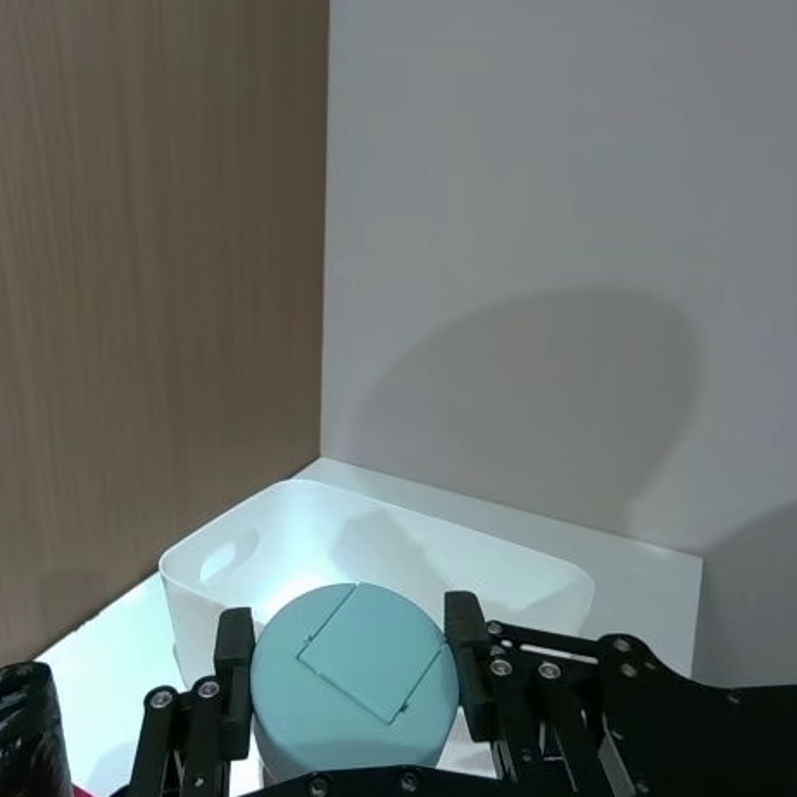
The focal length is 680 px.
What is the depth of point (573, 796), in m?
0.13
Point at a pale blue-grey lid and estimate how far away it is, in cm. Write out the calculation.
Pixel: (351, 668)
Endpoints: (253, 687), (454, 668)
Apparent size = √((454 − 253)² + (687 − 668)²) = 202 px
Actual size ≈ 4.9 cm
Depth = focal length × actual size / apparent size = 680 × 4.9 / 202 = 16.5 cm
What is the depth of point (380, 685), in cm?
16.2
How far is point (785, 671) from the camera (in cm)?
72.6
